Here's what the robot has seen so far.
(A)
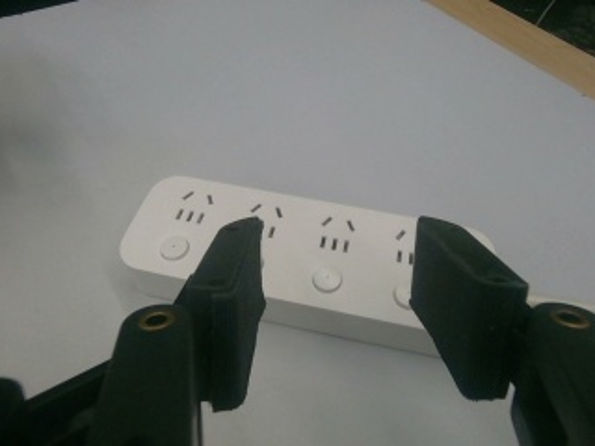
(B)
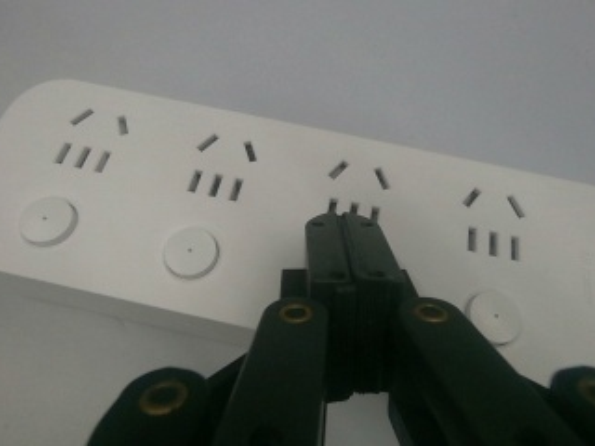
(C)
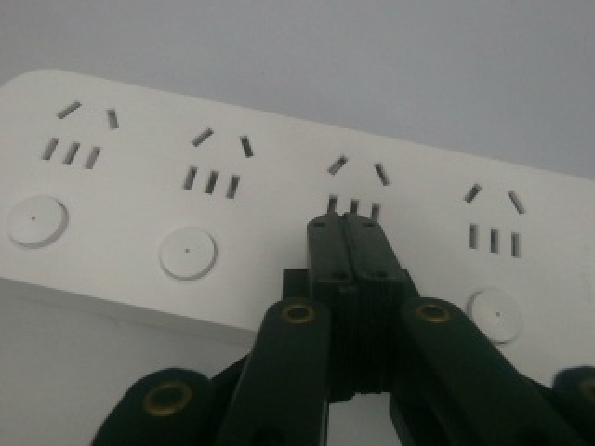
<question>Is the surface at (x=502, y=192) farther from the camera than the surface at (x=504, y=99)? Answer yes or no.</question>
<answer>no</answer>
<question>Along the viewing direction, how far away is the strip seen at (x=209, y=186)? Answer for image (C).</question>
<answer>0.117 metres from the camera.</answer>
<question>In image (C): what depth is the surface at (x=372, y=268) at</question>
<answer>About 0.077 metres from the camera.</answer>
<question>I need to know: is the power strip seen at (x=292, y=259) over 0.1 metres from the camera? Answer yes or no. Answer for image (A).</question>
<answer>yes</answer>
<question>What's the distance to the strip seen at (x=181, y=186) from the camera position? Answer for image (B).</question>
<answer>Close to 0.120 metres.</answer>
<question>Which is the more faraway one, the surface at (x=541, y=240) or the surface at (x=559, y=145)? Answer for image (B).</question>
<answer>That's the surface at (x=559, y=145).</answer>
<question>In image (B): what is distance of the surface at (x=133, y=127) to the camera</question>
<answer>I'd say 0.128 metres.</answer>
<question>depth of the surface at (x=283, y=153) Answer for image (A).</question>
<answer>About 0.306 metres.</answer>
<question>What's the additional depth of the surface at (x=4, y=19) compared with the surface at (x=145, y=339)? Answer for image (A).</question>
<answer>Roughly 0.348 metres.</answer>
